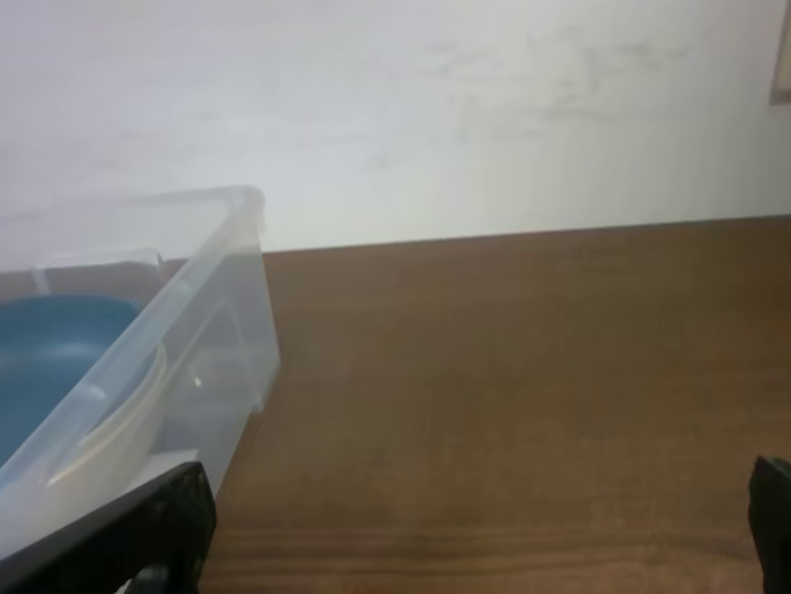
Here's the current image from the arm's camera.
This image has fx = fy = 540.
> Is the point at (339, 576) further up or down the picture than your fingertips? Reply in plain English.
The point at (339, 576) is further down in the picture.
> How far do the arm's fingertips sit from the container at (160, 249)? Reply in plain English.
The gap from the gripper tips to the container at (160, 249) is around 0.386 m.
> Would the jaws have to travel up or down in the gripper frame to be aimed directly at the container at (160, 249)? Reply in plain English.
In the gripper's frame, the vertical direction toward the container at (160, 249) is down.
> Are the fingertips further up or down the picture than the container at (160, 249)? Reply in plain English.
In the picture, the fingertips appear further down.
